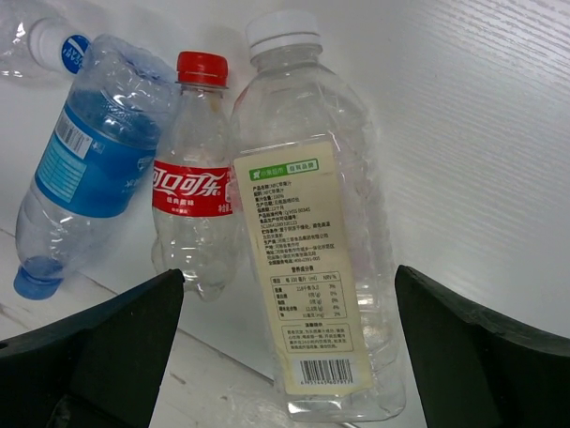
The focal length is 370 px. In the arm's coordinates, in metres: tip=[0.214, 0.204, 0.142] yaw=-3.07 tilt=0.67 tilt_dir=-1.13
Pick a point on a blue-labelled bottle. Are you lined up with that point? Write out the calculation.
Blue-labelled bottle: at (98, 155)
Going straight down, the gripper lands at: (313, 246)
Offset right in the image ≈ -0.143 m
Offset up in the image ≈ 0.044 m
Image right, in the arm's axes = (cos(yaw), sin(yaw)) = (cos(-3.07), sin(-3.07)) = (-0.997, -0.072)
Image up, in the arm's axes = (-sin(yaw), cos(yaw)) = (0.072, -0.997)
Move = offset right × image right + offset up × image up = -0.143 × (-0.997, -0.072) + 0.044 × (0.072, -0.997) = (0.146, -0.034) m
New position = tip + move = (0.214, 0.204) + (0.146, -0.034) = (0.360, 0.170) m
Length of the move = √(0.146² + (-0.034)²) = 0.150 m
Lined up (within 0.02 m)? 0.150 ≥ 0.02, so no
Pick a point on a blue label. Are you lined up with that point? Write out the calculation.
Blue label: at (90, 174)
Going straight down, the gripper lands at: (313, 246)
Offset right in the image ≈ -0.152 m
Offset up in the image ≈ 0.032 m
Image right, in the arm's axes = (cos(yaw), sin(yaw)) = (cos(-3.07), sin(-3.07)) = (-0.997, -0.072)
Image up, in the arm's axes = (-sin(yaw), cos(yaw)) = (0.072, -0.997)
Move = offset right × image right + offset up × image up = -0.152 × (-0.997, -0.072) + 0.032 × (0.072, -0.997) = (0.154, -0.021) m
New position = tip + move = (0.214, 0.204) + (0.154, -0.021) = (0.368, 0.183) m
Length of the move = √(0.154² + (-0.021)²) = 0.155 m
Lined up (within 0.02 m)? 0.155 ≥ 0.02, so no
